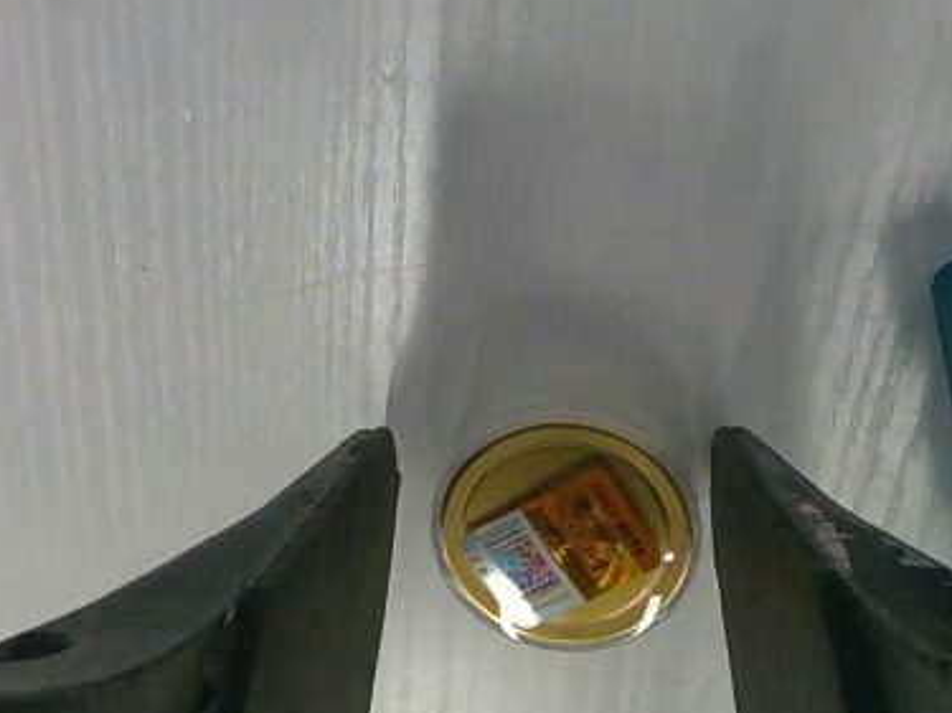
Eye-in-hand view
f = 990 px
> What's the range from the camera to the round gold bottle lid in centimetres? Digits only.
14.0
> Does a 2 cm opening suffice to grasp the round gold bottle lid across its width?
nope
